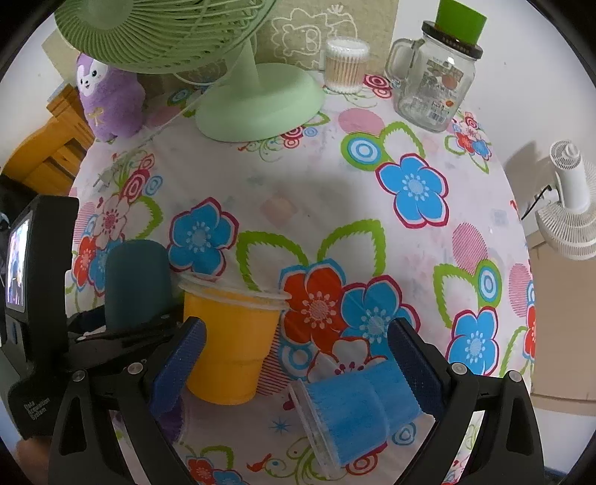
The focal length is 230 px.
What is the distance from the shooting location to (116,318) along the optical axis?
0.442 ft

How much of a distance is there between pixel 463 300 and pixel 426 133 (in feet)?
0.683

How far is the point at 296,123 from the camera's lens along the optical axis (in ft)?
0.769

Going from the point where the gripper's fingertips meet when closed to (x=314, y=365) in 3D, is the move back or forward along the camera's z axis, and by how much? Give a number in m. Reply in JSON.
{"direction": "forward", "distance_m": 0.039}

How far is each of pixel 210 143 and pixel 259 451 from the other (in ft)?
1.082

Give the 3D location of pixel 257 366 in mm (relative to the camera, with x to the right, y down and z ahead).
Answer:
(-26, 74, 138)

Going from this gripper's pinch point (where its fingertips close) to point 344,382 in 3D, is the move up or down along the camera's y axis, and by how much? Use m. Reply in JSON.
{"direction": "down", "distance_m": 0.042}

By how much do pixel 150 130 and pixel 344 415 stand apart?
40.8 cm

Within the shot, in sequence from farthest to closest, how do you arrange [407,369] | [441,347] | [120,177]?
[120,177], [441,347], [407,369]

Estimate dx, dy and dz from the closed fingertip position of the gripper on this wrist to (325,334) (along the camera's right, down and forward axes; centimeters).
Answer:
(2.2, 2.6, 4.6)

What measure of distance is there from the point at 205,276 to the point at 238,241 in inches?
1.70

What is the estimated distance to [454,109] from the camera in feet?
0.595

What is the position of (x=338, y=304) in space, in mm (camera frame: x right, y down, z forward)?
(34, 40, 181)

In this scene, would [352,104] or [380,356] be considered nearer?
[380,356]

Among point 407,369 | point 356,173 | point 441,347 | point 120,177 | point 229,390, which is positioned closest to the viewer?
point 407,369

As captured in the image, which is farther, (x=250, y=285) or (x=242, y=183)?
(x=242, y=183)

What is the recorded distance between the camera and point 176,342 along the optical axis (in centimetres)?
8.5

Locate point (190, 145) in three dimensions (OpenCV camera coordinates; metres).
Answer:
(-0.131, -0.137, 0.241)

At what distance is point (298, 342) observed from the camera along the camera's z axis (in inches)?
6.85

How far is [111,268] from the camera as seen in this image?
150 mm

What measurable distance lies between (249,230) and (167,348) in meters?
0.138

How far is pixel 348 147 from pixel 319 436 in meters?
0.253

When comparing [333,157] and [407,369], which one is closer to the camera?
[407,369]

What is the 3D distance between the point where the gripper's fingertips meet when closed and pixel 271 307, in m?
0.018

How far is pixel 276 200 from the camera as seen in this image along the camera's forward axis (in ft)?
0.690

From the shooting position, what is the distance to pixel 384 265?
18.8cm

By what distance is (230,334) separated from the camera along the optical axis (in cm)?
12.2
